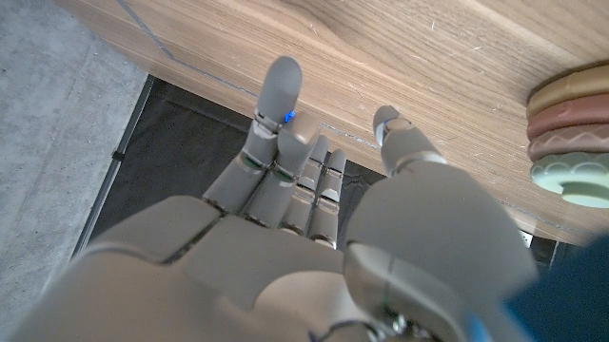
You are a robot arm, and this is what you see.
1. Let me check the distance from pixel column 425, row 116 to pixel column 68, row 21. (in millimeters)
Roughly 734 mm
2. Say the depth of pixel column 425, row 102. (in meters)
Roughly 0.261 m
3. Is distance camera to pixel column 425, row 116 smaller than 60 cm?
Yes
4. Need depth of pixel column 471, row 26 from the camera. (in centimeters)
Roughly 15.4 cm
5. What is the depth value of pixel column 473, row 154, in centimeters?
Roughly 34.6 cm
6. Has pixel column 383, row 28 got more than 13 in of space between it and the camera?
No
